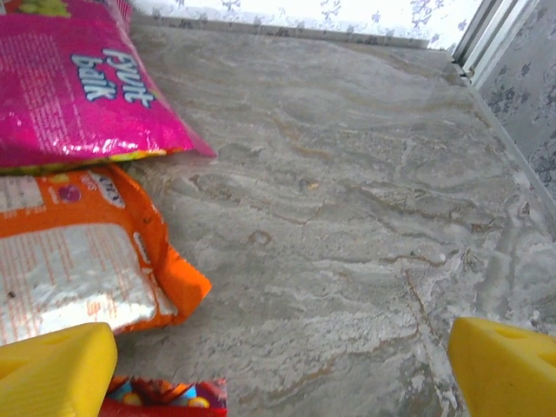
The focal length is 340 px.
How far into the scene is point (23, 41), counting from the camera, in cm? around 21.3 cm
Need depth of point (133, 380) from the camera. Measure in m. around 0.138 m
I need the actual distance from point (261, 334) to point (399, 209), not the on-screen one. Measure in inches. around 5.3 in
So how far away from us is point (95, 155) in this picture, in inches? around 8.3 in
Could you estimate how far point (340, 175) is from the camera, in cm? around 26.2 cm
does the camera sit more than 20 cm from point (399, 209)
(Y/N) Y
